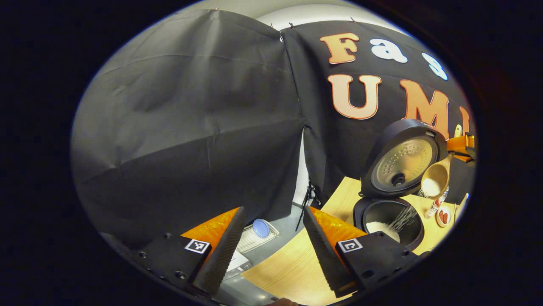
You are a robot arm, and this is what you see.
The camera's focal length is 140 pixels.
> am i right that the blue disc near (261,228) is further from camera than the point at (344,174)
yes
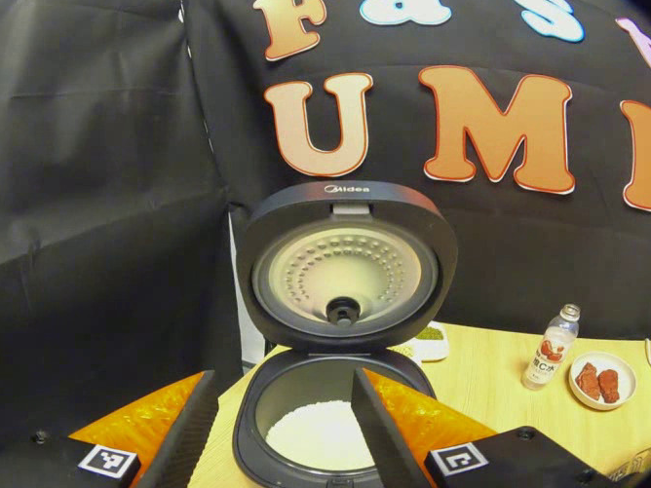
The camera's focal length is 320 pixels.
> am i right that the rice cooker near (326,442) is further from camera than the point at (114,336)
no
